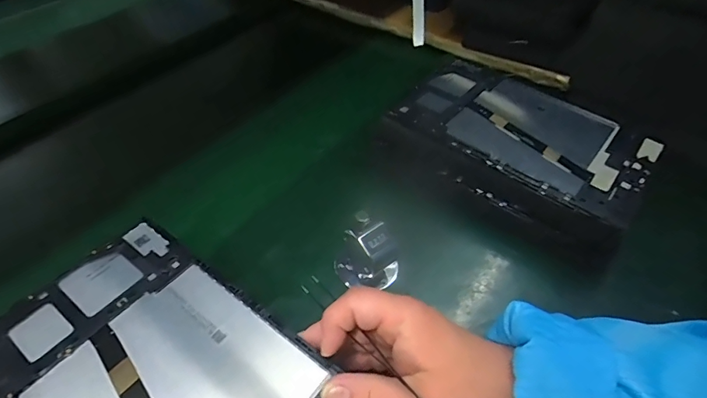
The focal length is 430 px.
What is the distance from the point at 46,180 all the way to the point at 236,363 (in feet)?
2.64

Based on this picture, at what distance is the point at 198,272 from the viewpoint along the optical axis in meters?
0.31

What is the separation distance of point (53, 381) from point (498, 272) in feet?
1.10

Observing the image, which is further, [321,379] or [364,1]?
[364,1]

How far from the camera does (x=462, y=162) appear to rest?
0.41 metres

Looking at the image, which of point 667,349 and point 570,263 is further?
point 570,263

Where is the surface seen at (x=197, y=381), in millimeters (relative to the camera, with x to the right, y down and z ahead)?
(-95, 112, 264)

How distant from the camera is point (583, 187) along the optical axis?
37.4cm

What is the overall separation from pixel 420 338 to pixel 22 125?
2.846 feet

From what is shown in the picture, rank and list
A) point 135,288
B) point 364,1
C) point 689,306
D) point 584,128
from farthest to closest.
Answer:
point 364,1, point 584,128, point 689,306, point 135,288

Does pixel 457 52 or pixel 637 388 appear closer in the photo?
pixel 637 388

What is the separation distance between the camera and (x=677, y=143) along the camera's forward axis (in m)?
0.52

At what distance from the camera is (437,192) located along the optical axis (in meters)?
0.43

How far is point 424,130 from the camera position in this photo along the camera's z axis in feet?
1.38

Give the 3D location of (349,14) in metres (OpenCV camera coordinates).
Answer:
(-0.006, -0.285, 0.665)

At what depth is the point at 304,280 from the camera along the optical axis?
0.37 meters

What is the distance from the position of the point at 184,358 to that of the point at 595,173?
0.36m

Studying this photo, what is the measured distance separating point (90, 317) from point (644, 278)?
428 mm

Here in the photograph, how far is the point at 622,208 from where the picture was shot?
366 mm

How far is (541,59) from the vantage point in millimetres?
542

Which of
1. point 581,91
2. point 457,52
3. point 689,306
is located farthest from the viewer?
point 457,52

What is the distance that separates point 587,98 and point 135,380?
55.7 cm

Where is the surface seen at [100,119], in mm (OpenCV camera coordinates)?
(-505, -158, 863)
